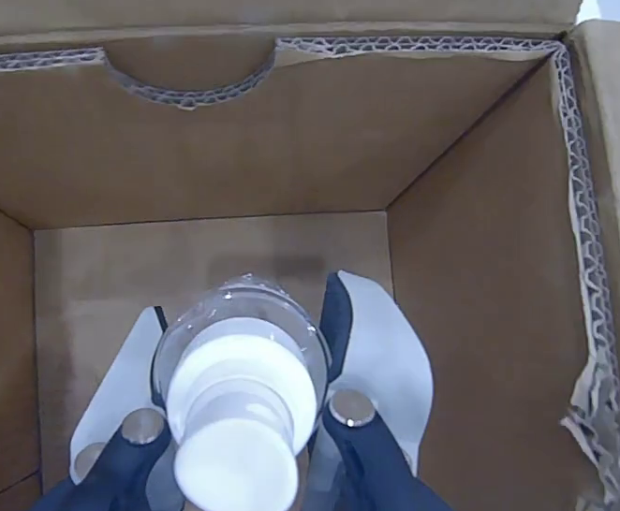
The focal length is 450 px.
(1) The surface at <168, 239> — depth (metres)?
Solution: 0.273 metres
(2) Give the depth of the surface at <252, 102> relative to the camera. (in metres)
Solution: 0.161 metres
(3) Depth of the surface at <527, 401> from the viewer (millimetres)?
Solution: 162 millimetres
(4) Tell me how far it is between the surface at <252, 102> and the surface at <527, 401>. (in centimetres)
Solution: 14.3 centimetres
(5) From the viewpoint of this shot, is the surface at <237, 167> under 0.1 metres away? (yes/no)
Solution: No
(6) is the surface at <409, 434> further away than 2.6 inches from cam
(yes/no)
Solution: Yes
